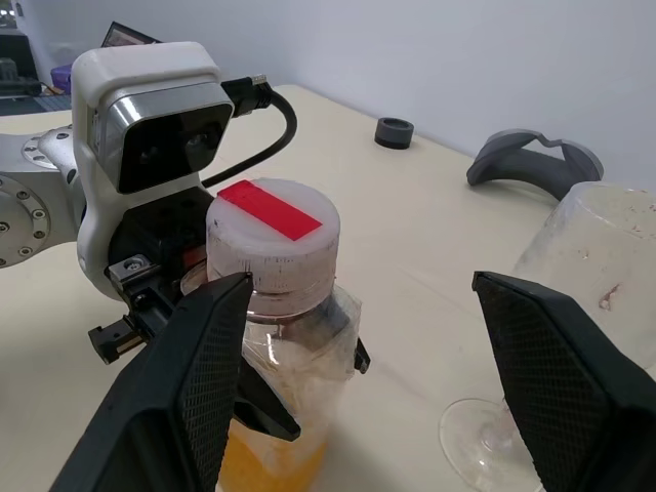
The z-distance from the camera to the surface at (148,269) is 6.0in.
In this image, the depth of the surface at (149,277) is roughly 6.0in.
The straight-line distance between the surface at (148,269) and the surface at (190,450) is 4.1in.
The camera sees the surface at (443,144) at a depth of 29.3in.
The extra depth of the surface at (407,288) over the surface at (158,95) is 10.1in.
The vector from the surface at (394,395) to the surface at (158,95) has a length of 9.5in.
